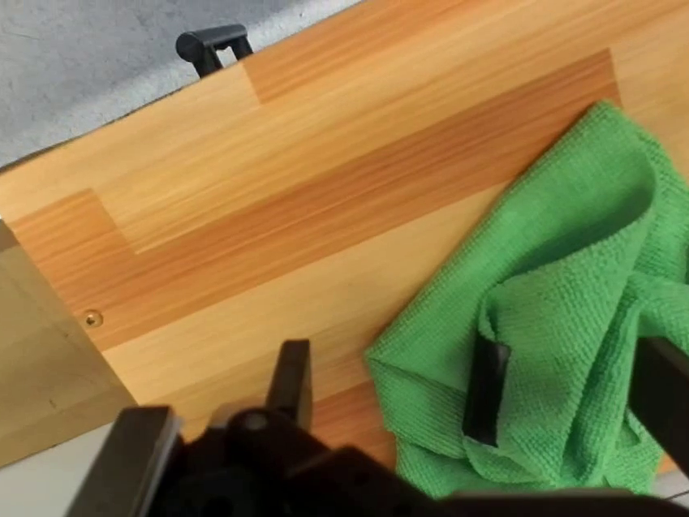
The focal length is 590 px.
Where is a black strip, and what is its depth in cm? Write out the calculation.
Pixel: (491, 354)
Edge pixels: (478, 441), (493, 341)
Apparent size = √((493 - 478)² + (441 - 341)²) = 101 px
True size ≈ 4.1 cm
Distance = focal length · true size / apparent size = 590 · 4.1 / 101 = 24.0 cm
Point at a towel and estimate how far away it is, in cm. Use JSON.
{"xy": [570, 278], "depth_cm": 20.8}
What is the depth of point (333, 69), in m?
0.204
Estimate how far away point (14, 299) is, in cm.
33.4
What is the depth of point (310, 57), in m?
0.202
